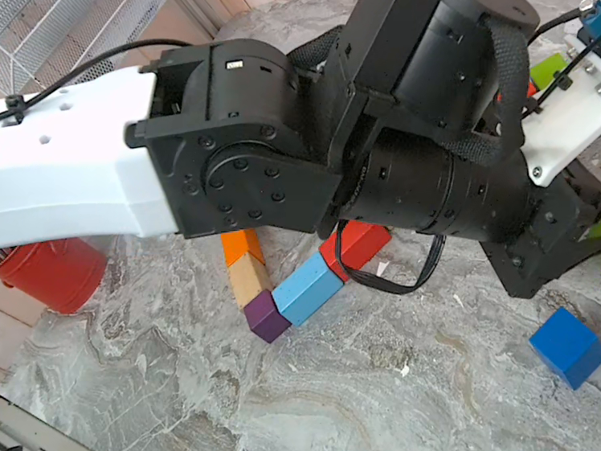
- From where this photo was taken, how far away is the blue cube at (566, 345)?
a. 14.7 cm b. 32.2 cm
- b
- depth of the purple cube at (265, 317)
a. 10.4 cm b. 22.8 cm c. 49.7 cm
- c
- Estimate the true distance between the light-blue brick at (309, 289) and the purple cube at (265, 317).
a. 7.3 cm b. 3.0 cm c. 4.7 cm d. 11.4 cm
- c
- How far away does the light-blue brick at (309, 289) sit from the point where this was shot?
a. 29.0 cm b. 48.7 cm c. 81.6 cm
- b
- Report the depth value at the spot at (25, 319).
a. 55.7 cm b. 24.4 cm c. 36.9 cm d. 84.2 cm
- d
